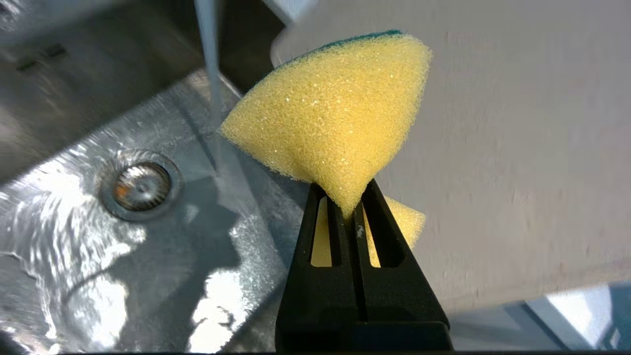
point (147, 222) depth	452 mm
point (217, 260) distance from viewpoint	472 mm
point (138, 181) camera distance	462 mm
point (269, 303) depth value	478 mm
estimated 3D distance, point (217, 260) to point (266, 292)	89 mm
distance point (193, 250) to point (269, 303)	137 mm
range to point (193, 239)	468 mm
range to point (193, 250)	464 mm
